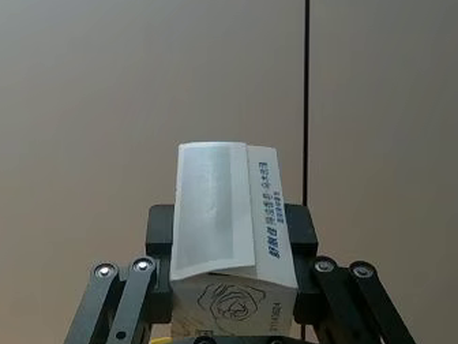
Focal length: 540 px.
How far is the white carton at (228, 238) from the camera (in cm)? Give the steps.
True span ≈ 3.3 cm
Opposite edges: (174, 239), (288, 237)
Span in the image = √((288 − 174)² + (239 − 237)²) = 114 px
Distance = focal length × true span ÷ span in the image = 540 × 3.3 ÷ 114 = 15.6 cm
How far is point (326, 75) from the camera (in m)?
0.46
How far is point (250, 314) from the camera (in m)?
0.15
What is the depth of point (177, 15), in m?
0.46
